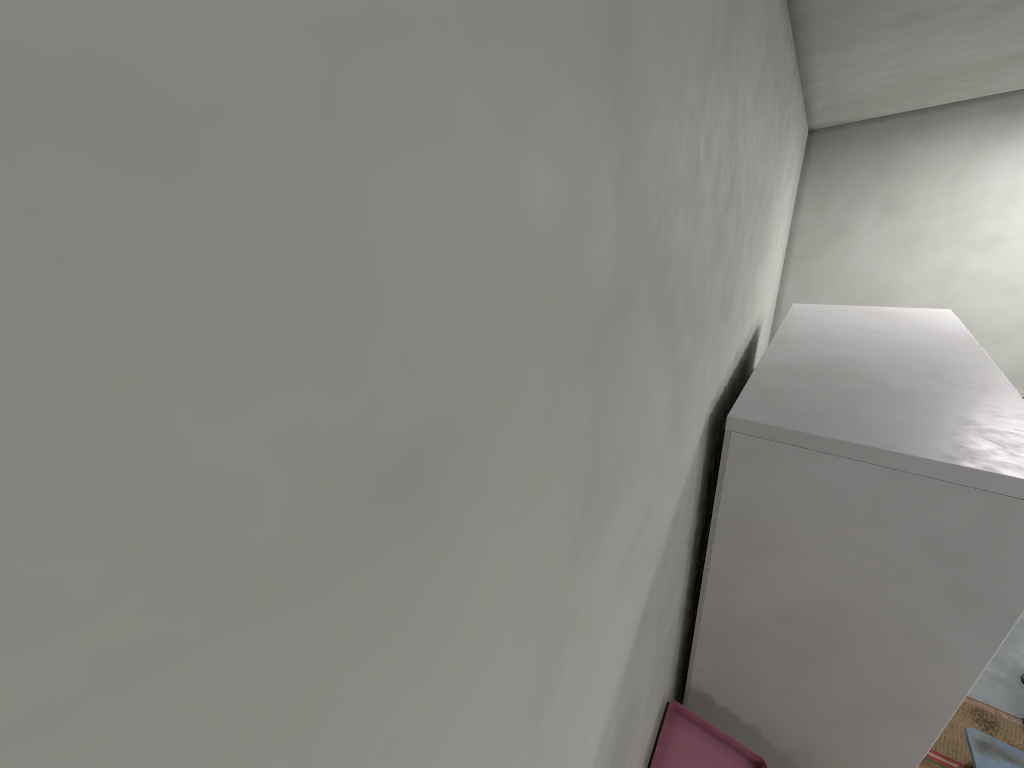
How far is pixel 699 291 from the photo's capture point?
0.548 meters

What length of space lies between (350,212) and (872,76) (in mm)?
2049

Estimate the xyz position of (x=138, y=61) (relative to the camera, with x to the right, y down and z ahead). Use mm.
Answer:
(-80, -69, 77)

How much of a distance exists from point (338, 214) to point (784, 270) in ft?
10.248

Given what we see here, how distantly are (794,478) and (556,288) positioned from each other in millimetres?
818

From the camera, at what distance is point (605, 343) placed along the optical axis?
0.300 metres

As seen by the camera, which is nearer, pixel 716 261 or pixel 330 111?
pixel 330 111

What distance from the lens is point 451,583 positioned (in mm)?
192

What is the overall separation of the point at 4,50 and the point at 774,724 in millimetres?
1628

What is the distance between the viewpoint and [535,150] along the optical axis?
0.187 metres

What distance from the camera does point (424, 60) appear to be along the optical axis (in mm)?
130

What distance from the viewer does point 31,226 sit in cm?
7.0

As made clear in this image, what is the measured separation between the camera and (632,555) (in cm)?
49.2

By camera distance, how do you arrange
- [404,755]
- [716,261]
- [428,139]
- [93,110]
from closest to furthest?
[93,110]
[428,139]
[404,755]
[716,261]

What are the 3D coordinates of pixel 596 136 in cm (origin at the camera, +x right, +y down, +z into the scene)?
(5.5, -16.0, 23.3)

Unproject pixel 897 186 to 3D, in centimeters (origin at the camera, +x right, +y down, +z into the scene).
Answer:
(217.5, -111.4, 203.1)

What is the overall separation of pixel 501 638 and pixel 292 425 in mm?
215

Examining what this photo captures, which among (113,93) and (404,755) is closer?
(113,93)

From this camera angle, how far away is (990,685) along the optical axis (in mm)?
1727

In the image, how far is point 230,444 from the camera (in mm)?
102

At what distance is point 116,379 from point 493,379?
5.33 inches

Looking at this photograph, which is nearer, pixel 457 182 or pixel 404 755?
pixel 457 182

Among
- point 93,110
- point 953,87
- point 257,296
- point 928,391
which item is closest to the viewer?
point 93,110
